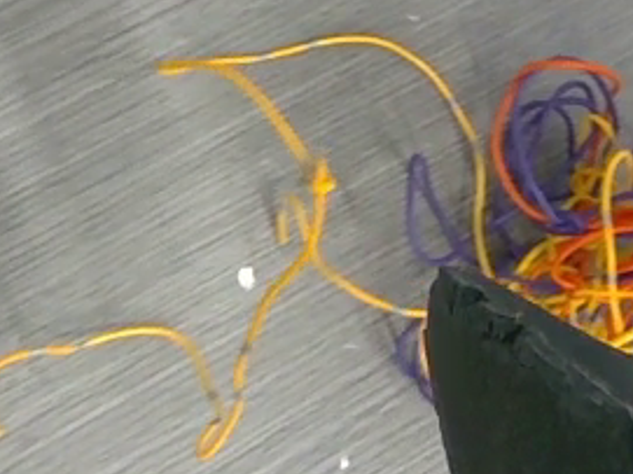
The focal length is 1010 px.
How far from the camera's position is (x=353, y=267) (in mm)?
278

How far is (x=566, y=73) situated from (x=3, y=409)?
0.179 metres

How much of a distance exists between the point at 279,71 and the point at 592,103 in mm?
98

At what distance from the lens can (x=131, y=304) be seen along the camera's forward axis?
0.826 feet

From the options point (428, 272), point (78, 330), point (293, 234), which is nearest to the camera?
point (78, 330)

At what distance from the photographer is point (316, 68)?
0.262 m

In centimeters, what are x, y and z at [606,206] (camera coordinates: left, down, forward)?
(-7.5, -0.9, 28.0)

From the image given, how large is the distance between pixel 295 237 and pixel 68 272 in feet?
0.199

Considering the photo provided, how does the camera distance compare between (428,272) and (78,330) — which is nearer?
(78,330)

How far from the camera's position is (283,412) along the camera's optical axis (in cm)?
27.6

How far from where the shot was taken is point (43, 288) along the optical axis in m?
0.241

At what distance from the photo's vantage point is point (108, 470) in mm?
257

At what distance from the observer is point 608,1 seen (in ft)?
0.980

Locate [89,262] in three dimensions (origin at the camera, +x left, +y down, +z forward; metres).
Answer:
(0.056, 0.006, 0.245)

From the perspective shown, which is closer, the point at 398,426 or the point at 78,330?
the point at 78,330

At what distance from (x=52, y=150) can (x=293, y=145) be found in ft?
0.208

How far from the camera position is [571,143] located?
0.296 m

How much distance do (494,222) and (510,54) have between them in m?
0.047

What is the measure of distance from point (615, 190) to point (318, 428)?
109 mm

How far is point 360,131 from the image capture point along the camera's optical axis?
27.1cm

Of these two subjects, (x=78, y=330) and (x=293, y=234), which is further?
(x=293, y=234)

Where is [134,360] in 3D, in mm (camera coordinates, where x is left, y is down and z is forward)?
(47, 31, 255)

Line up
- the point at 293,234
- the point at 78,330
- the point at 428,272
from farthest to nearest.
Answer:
the point at 428,272 > the point at 293,234 > the point at 78,330
